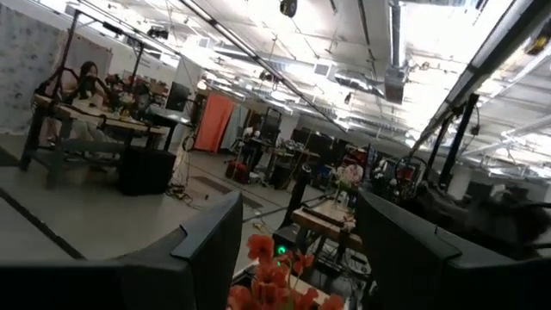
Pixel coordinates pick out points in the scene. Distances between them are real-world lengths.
Going straight from point <173, 183> to point <358, 121> covers 3.4 m.
In camera coordinates, point <318, 146> has a depth of 5.5 m.
Point <47, 17> is at a depth of 3.7 m.
Of point <353, 127> and point <150, 188>, nearest the camera position is point <150, 188>.
